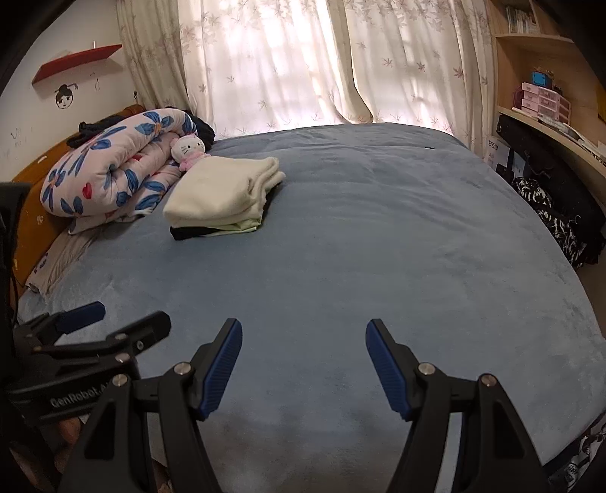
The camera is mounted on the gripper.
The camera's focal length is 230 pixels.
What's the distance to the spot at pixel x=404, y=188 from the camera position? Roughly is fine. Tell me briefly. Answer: Depth: 23 inches.
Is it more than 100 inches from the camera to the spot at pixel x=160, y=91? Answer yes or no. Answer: No
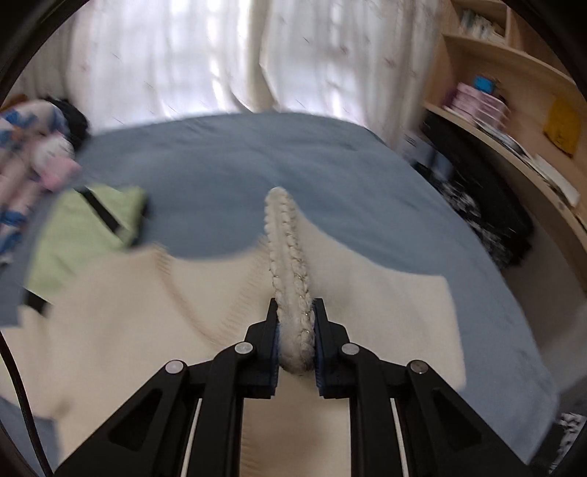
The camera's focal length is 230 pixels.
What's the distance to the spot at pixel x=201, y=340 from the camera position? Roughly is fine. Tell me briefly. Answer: Depth: 10 inches.
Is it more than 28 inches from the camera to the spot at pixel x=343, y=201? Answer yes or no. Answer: No
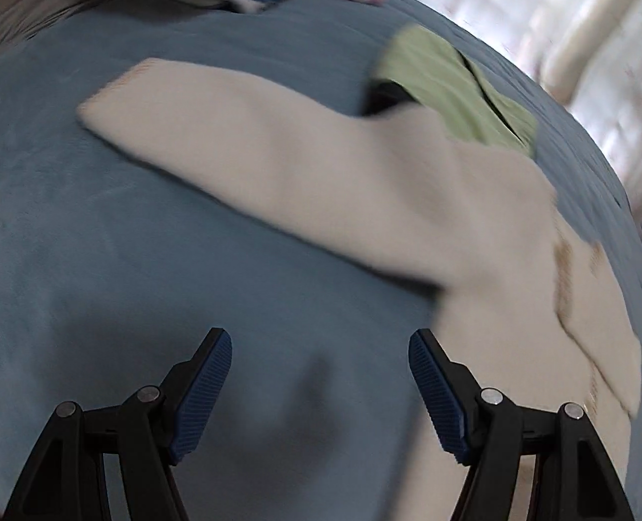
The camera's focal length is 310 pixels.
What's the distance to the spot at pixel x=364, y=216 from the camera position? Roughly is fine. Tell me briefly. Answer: Depth: 9 inches.
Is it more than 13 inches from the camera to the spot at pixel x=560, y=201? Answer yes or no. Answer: Yes
